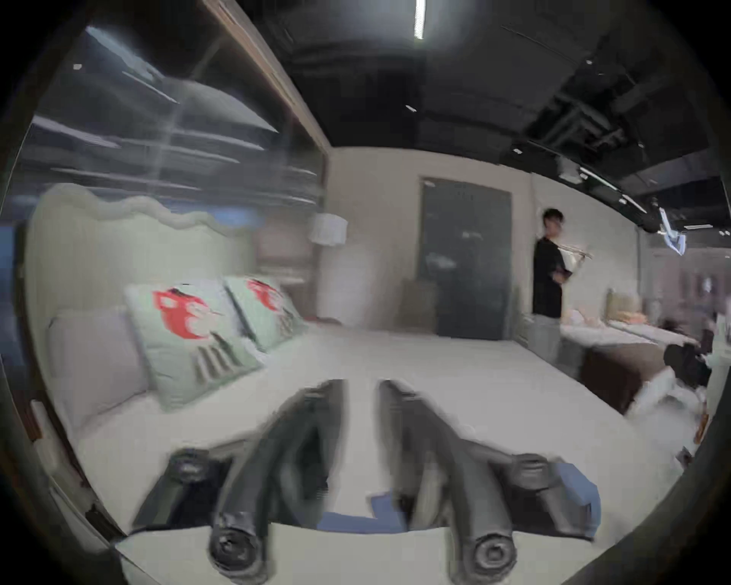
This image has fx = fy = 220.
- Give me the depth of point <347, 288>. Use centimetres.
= 301
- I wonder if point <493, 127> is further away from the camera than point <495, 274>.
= No.
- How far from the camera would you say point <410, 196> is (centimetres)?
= 280
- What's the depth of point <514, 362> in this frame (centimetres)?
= 93
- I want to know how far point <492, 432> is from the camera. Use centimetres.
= 44
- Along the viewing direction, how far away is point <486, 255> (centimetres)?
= 273
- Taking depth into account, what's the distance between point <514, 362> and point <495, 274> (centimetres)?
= 218
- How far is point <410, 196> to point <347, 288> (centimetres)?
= 156
